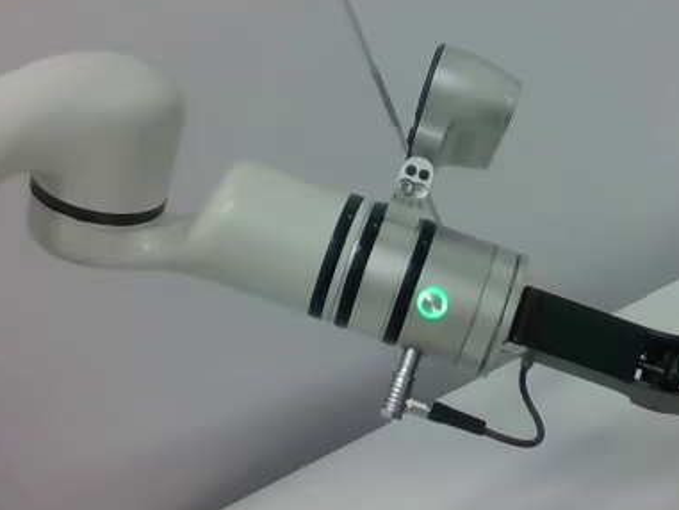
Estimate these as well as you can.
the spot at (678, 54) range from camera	79.9cm
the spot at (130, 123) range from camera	44.2cm
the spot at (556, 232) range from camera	82.3cm
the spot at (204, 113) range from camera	75.6cm
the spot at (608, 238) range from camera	82.9cm
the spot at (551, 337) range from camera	45.9cm
